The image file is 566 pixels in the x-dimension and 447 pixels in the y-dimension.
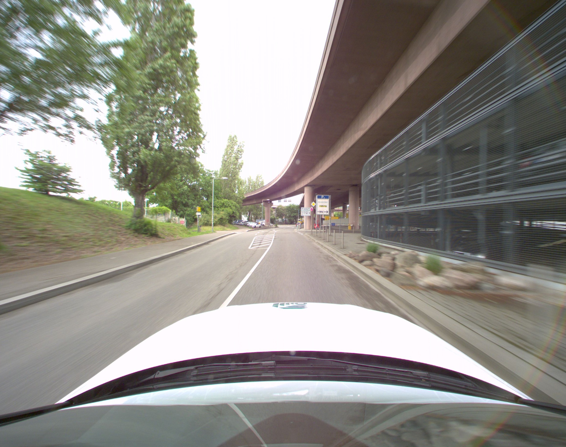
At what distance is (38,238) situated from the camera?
962 centimetres

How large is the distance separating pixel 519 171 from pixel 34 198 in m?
22.3

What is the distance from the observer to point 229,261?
8636 mm

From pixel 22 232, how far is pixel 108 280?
25.5 ft

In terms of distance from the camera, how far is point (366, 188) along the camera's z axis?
1601 centimetres

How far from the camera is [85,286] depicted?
5328mm

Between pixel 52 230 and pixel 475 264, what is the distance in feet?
58.1

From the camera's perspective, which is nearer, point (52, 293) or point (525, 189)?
point (52, 293)

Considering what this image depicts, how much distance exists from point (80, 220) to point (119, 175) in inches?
177

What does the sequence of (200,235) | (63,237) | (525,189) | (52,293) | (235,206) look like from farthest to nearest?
(235,206), (200,235), (63,237), (525,189), (52,293)

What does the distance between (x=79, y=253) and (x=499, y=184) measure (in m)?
16.7

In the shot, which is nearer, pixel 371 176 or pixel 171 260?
pixel 171 260

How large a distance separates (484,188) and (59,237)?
1789cm

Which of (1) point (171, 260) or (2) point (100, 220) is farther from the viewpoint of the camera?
(2) point (100, 220)

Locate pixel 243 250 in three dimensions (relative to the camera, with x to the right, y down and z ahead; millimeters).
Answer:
(-2441, 1595, 11922)

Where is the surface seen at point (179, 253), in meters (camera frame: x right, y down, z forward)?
(-5.61, 1.63, 11.03)

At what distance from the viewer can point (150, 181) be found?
1663cm

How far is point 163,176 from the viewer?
17141 mm

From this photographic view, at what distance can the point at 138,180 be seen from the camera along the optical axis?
16332 mm

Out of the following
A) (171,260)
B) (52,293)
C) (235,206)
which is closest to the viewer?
(52,293)

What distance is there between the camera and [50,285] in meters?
4.91

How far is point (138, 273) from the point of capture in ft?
22.1

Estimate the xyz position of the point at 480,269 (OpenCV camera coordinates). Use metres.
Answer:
(4.86, 1.16, 5.32)
